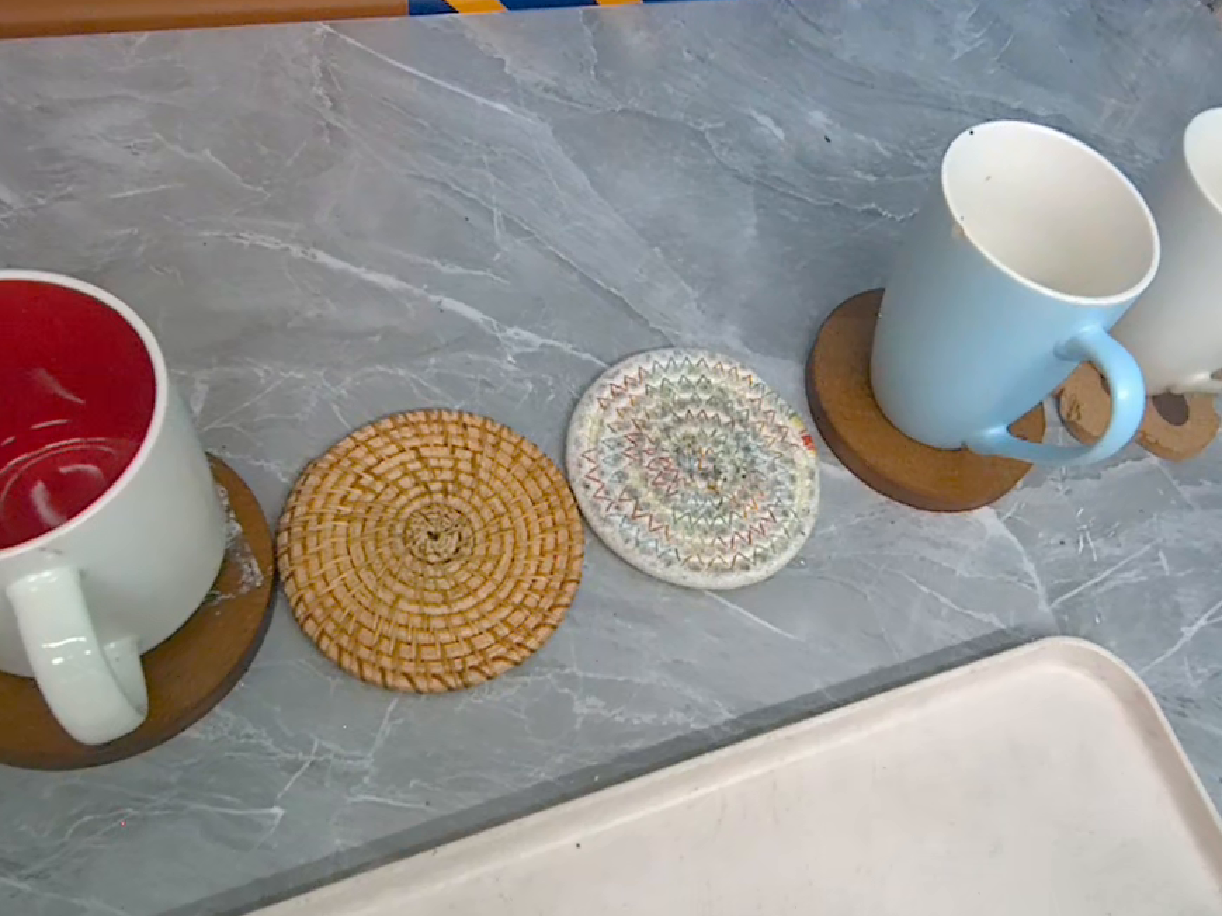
Prompt: i need the depth for the red-inside cup
[centimeters] Answer in JSON.
Response: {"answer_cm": 28.7}

Prompt: Distance of the rattan coaster from the lens (centimeters)? Answer in JSON.
Response: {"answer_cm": 34.3}

Prompt: distance between the red-inside cup at x=0, y=455 and the rattan coaster at x=429, y=547 (centimeters)? Answer in JSON.
Response: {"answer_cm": 13.0}

Prompt: Tell me the width of the rattan coaster in the real world. [centimeters] Answer in JSON.
Response: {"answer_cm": 10.5}

